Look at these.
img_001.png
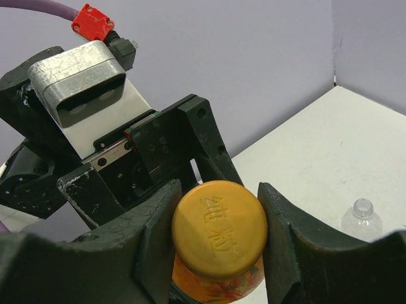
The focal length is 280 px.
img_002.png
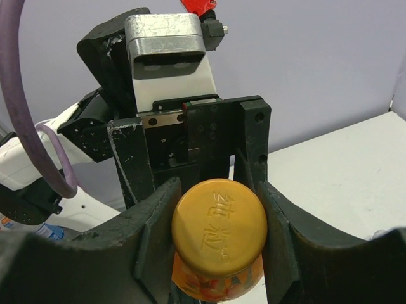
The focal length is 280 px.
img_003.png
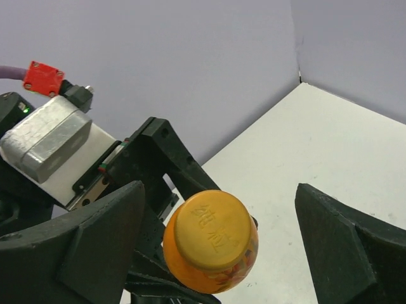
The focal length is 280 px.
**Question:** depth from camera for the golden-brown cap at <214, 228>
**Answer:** about 5.3 in

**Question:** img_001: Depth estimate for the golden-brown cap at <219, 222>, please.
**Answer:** about 4.3 in

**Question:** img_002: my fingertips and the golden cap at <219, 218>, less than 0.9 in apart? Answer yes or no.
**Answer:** no

